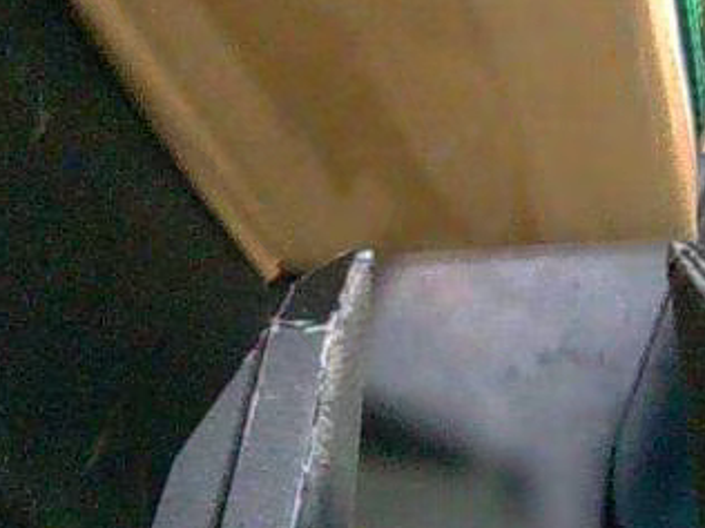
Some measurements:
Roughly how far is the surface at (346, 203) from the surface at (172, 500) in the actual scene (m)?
roughly 0.197 metres

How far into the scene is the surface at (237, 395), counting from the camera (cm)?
roughly 8.4 centimetres

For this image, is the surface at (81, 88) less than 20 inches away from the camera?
yep

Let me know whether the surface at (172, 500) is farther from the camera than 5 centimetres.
yep

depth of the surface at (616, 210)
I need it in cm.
roughly 24.3 centimetres

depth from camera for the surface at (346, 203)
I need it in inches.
roughly 10.6 inches

